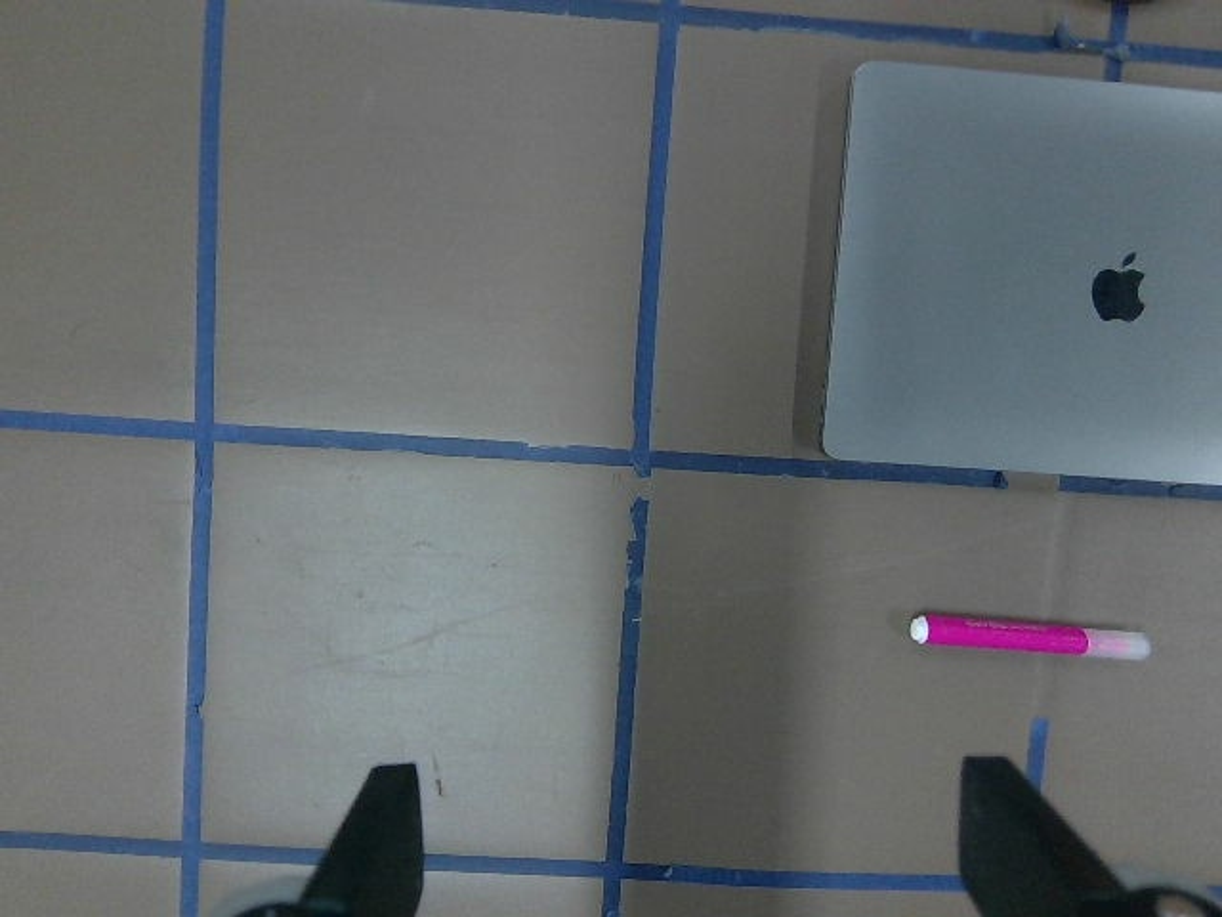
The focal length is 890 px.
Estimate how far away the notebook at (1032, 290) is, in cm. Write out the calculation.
Actual size ≈ 21.2 cm
Edges: (1020, 471), (1047, 77)
Size in pixels = √((1047 − 1020)² + (471 − 77)²) = 395 px
Distance = focal length × actual size / size in pixels = 890 × 21.2 / 395 = 47.8 cm
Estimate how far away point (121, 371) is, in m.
0.480
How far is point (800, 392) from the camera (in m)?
0.491
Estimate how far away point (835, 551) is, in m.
0.499
